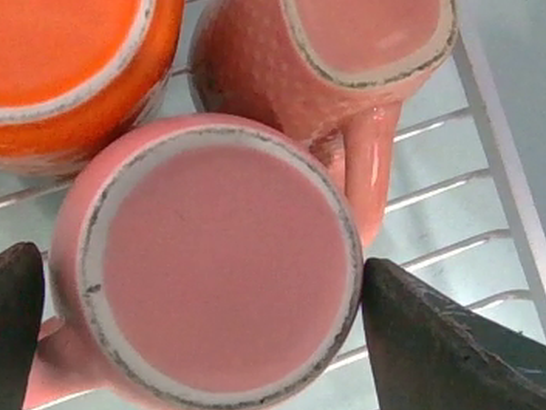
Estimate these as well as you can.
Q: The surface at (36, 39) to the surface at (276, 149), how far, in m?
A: 0.061 metres.
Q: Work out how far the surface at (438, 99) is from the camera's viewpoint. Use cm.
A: 30.4 centimetres.
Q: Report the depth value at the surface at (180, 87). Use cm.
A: 27.8 centimetres.
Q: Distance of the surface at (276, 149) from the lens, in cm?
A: 13.4 centimetres.
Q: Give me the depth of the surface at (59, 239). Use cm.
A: 13.6 centimetres.
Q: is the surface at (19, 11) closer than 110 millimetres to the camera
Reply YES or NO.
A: NO.
